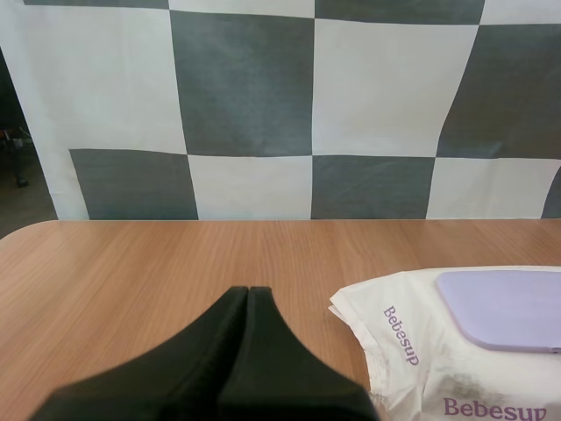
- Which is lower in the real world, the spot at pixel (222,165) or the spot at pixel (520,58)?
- the spot at pixel (222,165)
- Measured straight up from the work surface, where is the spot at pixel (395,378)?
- 0.036 m
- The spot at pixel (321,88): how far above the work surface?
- 0.163 m
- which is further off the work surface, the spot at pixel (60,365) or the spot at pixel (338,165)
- the spot at pixel (338,165)
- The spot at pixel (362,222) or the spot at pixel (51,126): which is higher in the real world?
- the spot at pixel (51,126)
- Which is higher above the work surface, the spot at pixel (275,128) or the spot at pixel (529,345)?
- the spot at pixel (275,128)
